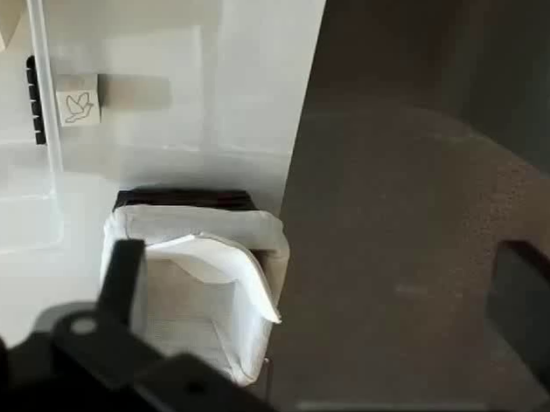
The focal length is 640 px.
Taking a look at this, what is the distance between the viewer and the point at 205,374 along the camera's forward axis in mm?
96

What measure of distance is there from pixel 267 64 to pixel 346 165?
0.930m

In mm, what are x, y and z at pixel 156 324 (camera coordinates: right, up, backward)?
(-119, -118, -629)

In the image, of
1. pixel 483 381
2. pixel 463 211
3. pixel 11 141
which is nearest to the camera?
pixel 11 141

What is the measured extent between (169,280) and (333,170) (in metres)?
0.872

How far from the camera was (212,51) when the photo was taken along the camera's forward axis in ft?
1.648

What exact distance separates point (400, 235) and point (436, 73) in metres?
0.424

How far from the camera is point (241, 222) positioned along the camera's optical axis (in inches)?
20.26

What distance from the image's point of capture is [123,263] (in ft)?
0.457

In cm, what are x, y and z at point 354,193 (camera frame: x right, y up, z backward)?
(17.6, 2.9, -148.5)

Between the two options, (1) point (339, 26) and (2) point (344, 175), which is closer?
(1) point (339, 26)

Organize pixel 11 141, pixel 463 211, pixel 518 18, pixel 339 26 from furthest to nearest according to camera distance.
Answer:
pixel 463 211 > pixel 339 26 > pixel 518 18 > pixel 11 141

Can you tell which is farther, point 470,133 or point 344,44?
point 470,133

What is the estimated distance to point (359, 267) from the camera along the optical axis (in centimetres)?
162.9

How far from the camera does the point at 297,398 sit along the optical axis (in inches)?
74.97

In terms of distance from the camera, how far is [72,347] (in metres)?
0.107

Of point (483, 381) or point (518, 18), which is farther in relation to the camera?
point (483, 381)

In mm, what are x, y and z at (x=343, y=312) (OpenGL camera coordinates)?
(175, -281, -1720)

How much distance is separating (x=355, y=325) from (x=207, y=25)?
137.2 centimetres

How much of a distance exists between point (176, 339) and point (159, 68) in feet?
0.904

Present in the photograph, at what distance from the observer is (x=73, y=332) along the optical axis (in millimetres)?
111

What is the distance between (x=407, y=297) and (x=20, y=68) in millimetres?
1398

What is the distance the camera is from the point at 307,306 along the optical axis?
66.42 inches
